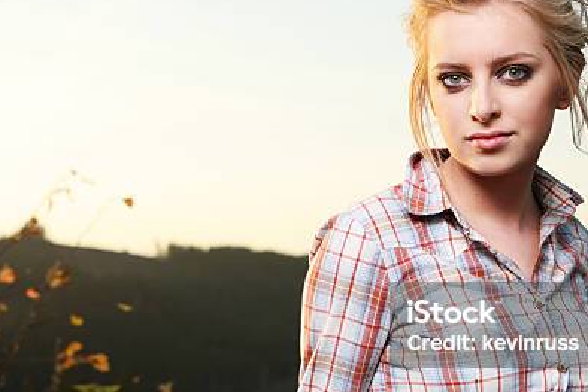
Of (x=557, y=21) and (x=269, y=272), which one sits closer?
(x=557, y=21)

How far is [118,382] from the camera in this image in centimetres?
414

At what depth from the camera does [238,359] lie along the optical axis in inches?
166

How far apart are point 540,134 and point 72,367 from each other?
2943mm

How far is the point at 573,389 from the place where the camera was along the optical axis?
4.82 feet

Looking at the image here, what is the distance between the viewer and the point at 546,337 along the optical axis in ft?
4.86

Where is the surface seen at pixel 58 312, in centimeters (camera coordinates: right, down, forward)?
(-83, 41, 418)

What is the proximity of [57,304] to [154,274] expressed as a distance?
358 mm

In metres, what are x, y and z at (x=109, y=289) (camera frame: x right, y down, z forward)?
(-0.66, 0.34, 4.26)

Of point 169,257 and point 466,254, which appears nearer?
point 466,254

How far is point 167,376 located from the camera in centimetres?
418

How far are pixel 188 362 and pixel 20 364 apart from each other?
59cm

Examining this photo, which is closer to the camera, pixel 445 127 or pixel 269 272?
pixel 445 127

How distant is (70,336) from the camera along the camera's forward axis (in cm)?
419

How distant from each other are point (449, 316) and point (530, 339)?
0.38 feet

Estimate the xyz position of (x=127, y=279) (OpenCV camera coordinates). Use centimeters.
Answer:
(-60, 30, 424)

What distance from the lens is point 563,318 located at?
154cm

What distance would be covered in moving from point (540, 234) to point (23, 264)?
284 centimetres

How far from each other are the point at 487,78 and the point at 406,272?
0.85 feet

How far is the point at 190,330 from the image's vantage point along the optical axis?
4279 mm

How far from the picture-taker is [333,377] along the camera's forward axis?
1.40 metres
